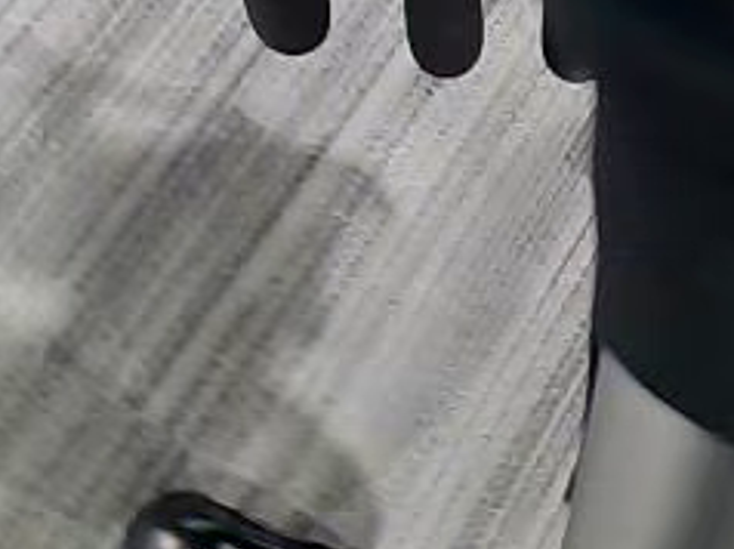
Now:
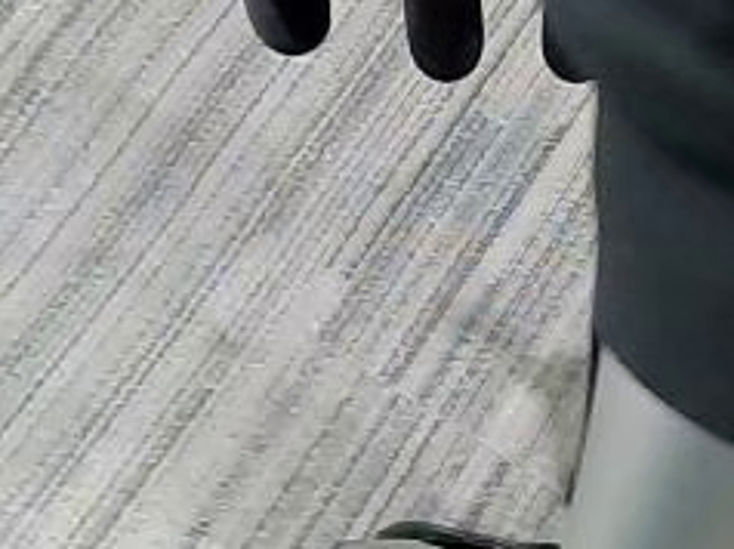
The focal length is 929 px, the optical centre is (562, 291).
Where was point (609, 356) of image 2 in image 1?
on the gripper
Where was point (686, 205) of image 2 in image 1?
on the gripper
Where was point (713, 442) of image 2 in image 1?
on the gripper
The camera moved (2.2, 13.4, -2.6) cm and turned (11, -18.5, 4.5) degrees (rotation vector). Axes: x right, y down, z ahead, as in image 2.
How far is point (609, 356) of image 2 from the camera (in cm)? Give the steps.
Match in image 1: it moves with the camera, so can't triangulate
Estimated depth ≈ 8.4 cm
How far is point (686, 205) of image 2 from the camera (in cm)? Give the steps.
Match in image 1: it moves with the camera, so can't triangulate
Estimated depth ≈ 7.0 cm
